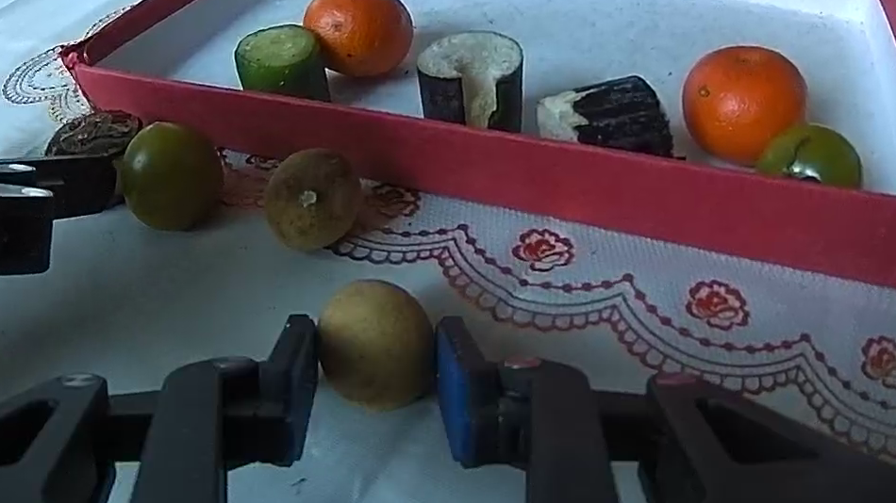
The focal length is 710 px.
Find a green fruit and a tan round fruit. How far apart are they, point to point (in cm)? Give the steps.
Green fruit: at (171, 170), depth ≈ 21.2 cm
Tan round fruit: at (375, 335), depth ≈ 13.3 cm
Gap in the image plane ≈ 7.0 cm
Depth gap = 21.2 − 13.3 = 7.9 cm
Distance = √(gap in the image plane² + depth gap²) = √(7.0² + 7.9²) = 10.6 cm
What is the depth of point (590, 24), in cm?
30.0
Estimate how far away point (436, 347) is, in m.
0.137
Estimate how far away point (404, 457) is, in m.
0.145
